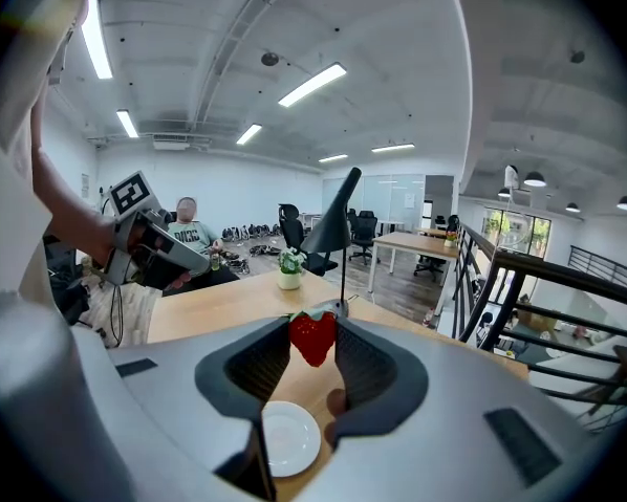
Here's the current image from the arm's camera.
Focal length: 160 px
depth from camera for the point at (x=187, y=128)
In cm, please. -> 283.2 centimetres, roughly.
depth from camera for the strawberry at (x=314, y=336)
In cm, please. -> 10.0 centimetres, roughly.
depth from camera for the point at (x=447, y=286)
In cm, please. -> 142.5 centimetres, roughly.
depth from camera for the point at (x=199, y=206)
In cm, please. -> 408.6 centimetres, roughly.
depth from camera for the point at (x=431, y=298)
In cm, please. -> 185.8 centimetres, roughly.
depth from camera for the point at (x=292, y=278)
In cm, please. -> 72.4 centimetres, roughly.
